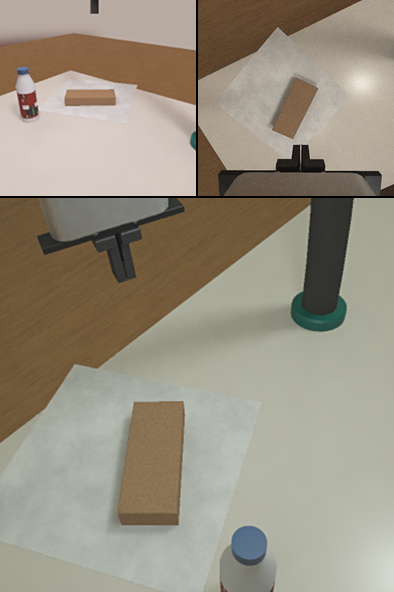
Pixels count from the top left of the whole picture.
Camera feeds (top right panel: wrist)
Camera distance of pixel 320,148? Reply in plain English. About 46.9 cm.
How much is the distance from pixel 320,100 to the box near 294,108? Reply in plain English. Looks like 8.7 cm.
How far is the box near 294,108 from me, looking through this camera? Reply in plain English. Close to 41.5 cm.
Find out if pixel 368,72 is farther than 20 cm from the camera Yes
